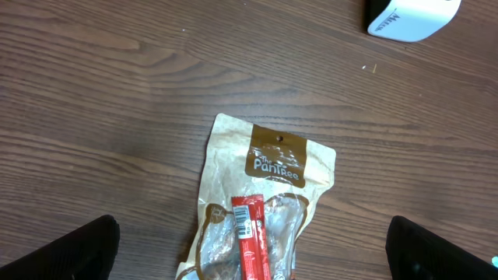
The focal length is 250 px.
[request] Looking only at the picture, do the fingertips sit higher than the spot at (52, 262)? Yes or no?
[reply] Yes.
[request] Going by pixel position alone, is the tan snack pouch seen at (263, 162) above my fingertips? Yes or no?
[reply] Yes.
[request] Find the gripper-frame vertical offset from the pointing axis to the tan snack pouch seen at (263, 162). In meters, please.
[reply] Move the gripper 0.070 m down.
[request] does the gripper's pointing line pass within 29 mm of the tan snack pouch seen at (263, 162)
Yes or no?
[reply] no
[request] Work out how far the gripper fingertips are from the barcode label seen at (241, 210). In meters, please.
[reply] Approximately 0.173 m.
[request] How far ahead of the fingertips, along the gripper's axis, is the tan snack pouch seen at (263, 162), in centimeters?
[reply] Still 16.7 cm.
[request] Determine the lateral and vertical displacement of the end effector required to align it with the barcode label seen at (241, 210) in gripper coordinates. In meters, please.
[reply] The gripper should go 0.008 m left and 0.109 m down.
